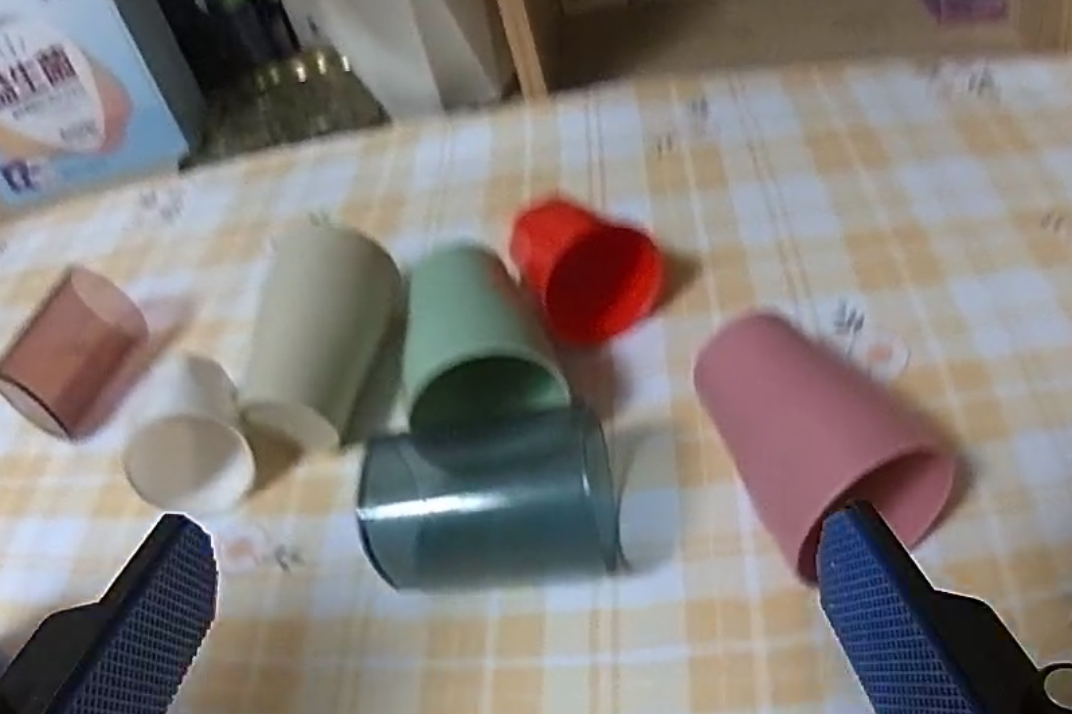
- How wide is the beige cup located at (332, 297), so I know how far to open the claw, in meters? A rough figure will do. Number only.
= 0.07
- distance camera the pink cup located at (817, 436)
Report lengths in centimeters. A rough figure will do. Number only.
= 28
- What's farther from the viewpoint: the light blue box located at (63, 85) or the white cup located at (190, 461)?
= light blue box
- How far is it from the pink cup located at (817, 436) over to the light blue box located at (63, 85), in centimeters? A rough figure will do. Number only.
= 76
